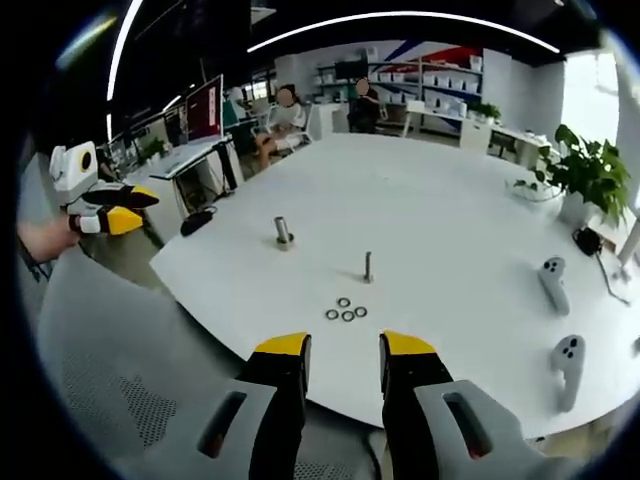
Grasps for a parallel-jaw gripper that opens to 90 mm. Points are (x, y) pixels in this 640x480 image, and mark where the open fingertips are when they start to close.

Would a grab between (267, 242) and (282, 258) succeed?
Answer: No

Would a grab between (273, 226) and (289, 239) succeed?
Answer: Yes

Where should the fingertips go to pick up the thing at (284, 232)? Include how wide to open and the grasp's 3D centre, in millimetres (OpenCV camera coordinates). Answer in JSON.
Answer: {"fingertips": [[268, 231], [296, 232]], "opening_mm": 60, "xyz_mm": [-104, -17, 394]}

